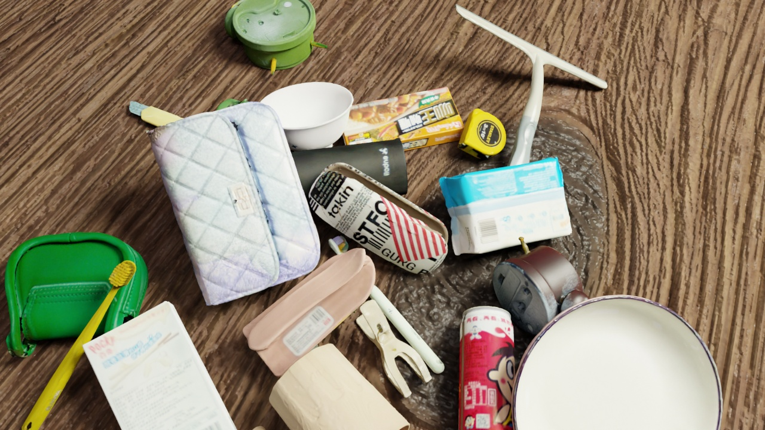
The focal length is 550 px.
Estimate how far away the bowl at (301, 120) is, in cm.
68.3
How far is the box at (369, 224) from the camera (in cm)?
61.0
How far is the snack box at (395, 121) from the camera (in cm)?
71.8
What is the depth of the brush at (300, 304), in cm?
54.9
